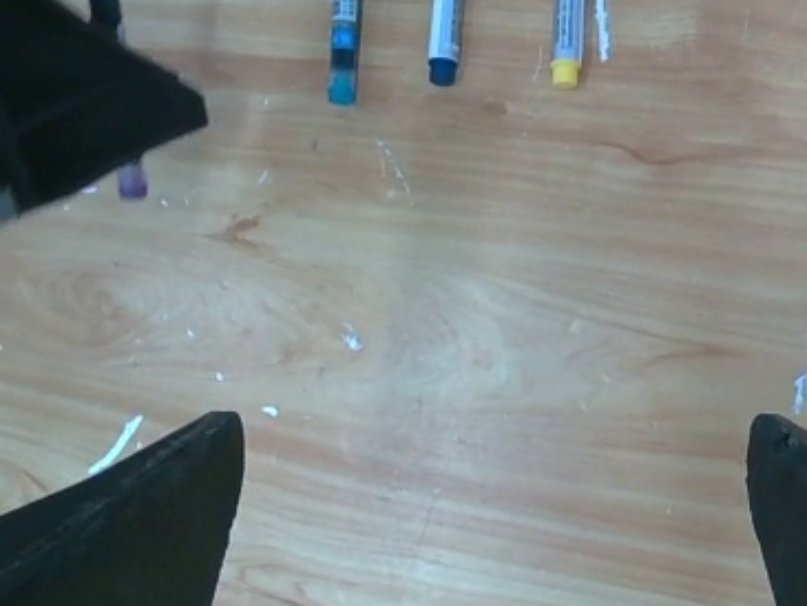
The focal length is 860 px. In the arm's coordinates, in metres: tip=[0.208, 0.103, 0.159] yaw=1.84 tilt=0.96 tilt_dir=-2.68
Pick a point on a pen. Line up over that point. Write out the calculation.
Pen: at (441, 58)
Going straight down, the gripper lands at: (593, 408)
Error right in the picture ~ -0.053 m
Error up in the picture ~ 0.123 m
Picture right, in the arm's axes = (cos(yaw), sin(yaw)) = (cos(1.84), sin(1.84)) = (-0.266, 0.964)
Picture up, in the arm's axes = (-sin(yaw), cos(yaw)) = (-0.964, -0.266)
Move = error right * picture right + error up * picture up = -0.053 * (-0.266, 0.964) + 0.123 * (-0.964, -0.266) = (-0.104, -0.084) m
Target = tip + move = (0.208, 0.103) + (-0.104, -0.084) = (0.104, 0.019) m
Distance to move = sqrt((-0.104)**2 + (-0.084)**2) = 0.134 m
Already lined up (within 0.02 m)? 0.134 >= 0.02, so no
